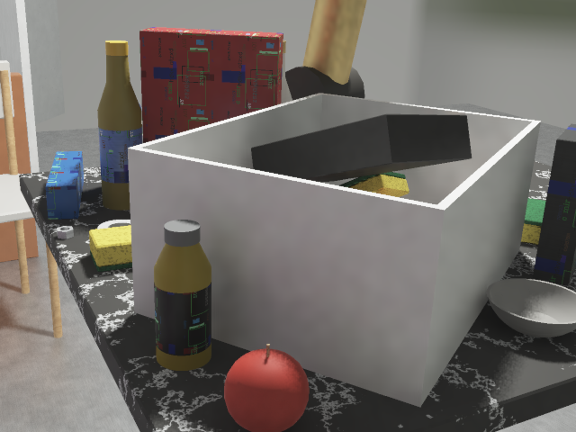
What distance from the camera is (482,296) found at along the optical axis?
0.71 meters

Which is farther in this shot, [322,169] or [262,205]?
[322,169]

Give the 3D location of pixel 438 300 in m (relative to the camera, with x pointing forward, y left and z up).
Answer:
(0.538, -0.119, -0.066)

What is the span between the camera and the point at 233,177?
58.2cm

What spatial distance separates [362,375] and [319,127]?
0.47 metres

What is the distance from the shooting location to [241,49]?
921 millimetres

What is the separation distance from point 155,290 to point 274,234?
0.11 meters

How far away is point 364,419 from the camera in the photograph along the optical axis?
0.54 meters

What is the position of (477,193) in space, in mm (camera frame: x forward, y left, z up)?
(588, -163, 19)

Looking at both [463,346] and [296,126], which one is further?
[296,126]

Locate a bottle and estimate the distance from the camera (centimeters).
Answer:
(117, 127), 93.3 centimeters

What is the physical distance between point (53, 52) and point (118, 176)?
483.4cm

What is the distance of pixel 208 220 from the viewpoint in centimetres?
60.8

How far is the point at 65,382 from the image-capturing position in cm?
201.4

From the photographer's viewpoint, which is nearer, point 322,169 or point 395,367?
point 395,367

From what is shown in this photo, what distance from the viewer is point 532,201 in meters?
0.98

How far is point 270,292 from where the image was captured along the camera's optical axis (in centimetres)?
59.7

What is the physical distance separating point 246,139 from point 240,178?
227 millimetres
